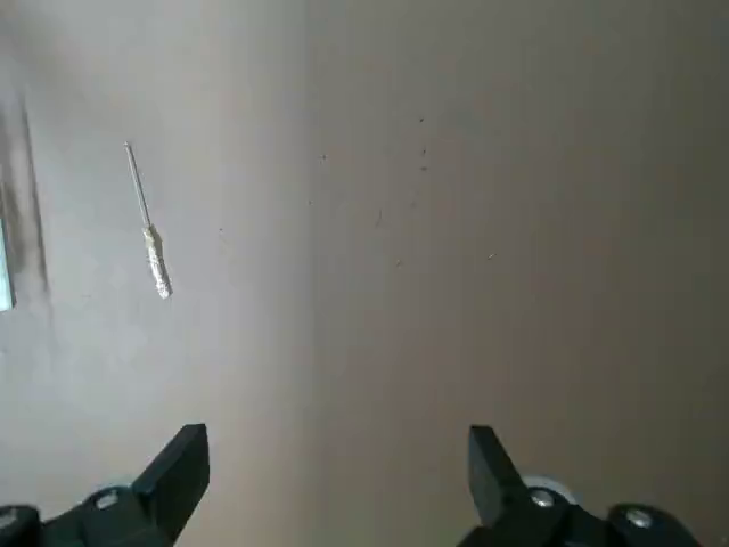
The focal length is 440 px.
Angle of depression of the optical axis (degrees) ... 79
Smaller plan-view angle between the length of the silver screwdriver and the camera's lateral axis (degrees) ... 81
